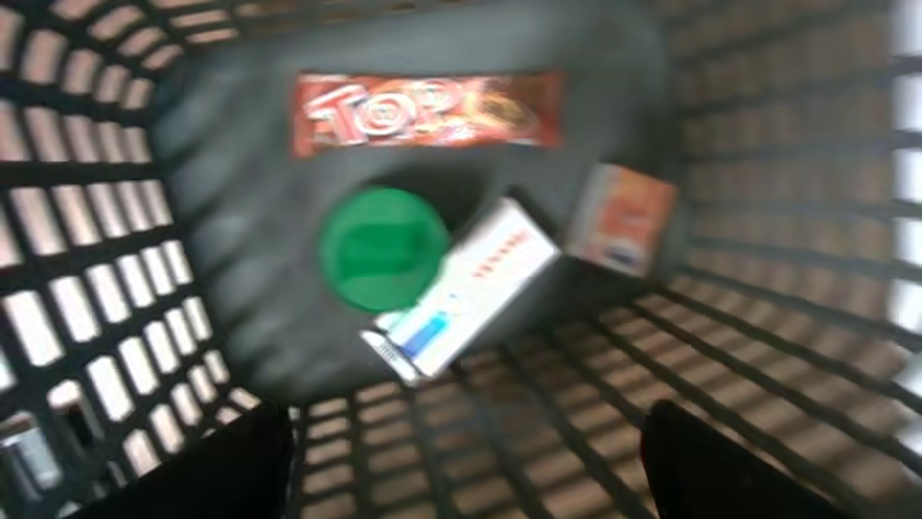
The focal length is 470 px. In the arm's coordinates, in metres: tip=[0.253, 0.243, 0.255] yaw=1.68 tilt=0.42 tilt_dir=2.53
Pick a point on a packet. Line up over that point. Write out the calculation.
Packet: pixel (356, 110)
Where the gripper would land: (377, 282)
Gap right in the image ≈ -0.005 m
Gap up in the image ≈ 0.095 m
Image right, in the arm's axes = (cos(yaw), sin(yaw)) = (cos(1.68), sin(1.68)) = (-0.109, 0.994)
Image up, in the arm's axes = (-sin(yaw), cos(yaw)) = (-0.994, -0.109)
Move = gap right · image right + gap up · image up = -0.005 · (-0.109, 0.994) + 0.095 · (-0.994, -0.109) = (-0.094, -0.015) m
Target = tip + move = (0.253, 0.243) + (-0.094, -0.015) = (0.159, 0.228) m
Distance to move = √((-0.094)² + (-0.015)²) = 0.095 m
Lined up before moving (within 0.02 m)? 0.095 ≥ 0.02, so no
